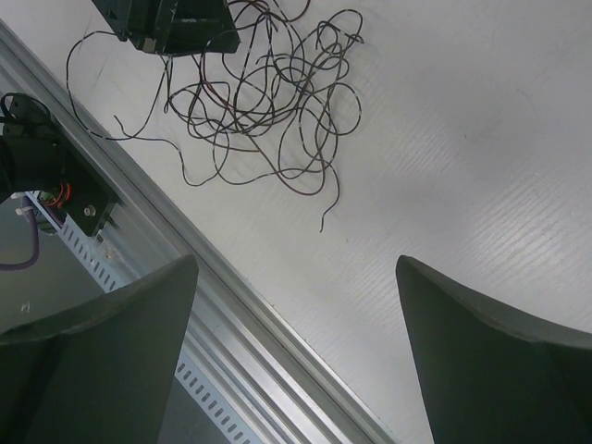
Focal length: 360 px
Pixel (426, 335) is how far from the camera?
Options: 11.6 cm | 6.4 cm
11.6 cm
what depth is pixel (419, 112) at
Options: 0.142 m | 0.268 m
0.268 m
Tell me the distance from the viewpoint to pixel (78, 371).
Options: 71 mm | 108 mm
71 mm
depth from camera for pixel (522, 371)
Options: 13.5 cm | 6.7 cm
6.7 cm
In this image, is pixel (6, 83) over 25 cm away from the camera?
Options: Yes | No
Yes
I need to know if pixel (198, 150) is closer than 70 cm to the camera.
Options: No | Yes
Yes
